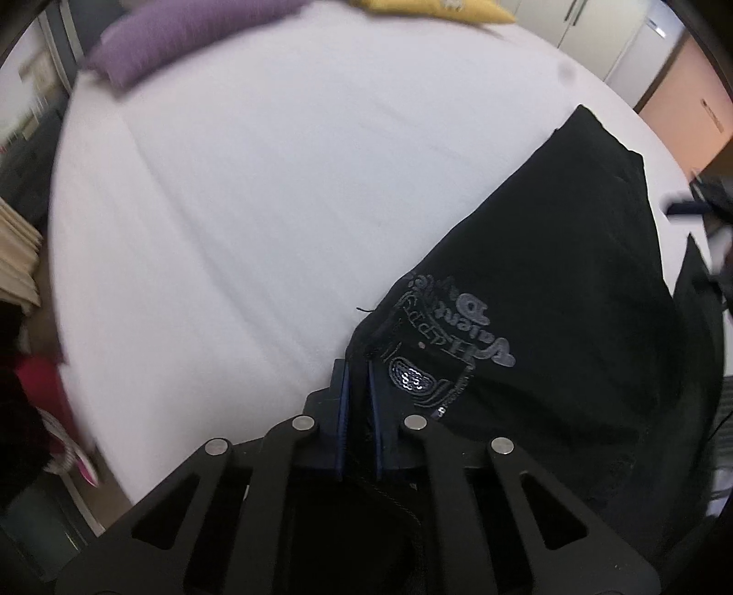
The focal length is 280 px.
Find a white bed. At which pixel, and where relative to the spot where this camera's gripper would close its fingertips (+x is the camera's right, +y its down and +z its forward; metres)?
(252, 206), offset (-0.080, -0.101, 0.062)

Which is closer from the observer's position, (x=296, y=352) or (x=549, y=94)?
(x=296, y=352)

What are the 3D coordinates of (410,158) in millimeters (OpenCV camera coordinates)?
(43, -120, 226)

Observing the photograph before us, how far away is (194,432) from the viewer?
0.138 metres

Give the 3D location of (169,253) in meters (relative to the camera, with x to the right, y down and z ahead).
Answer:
(-0.141, -0.032, 0.174)

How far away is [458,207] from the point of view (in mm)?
213

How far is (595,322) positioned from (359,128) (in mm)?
270

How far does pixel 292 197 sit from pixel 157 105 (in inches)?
11.52

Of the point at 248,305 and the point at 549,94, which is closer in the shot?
the point at 248,305

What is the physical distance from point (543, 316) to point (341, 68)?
0.366 m

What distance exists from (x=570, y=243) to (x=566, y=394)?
130mm

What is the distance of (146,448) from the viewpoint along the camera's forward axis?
12.7 cm

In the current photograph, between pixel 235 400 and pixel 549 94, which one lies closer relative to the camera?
pixel 235 400

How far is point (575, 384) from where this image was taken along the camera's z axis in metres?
0.153

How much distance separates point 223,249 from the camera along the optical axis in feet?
0.589

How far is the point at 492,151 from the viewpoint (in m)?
0.247

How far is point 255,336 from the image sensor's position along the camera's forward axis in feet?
0.534

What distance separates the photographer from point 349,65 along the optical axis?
0.943 feet
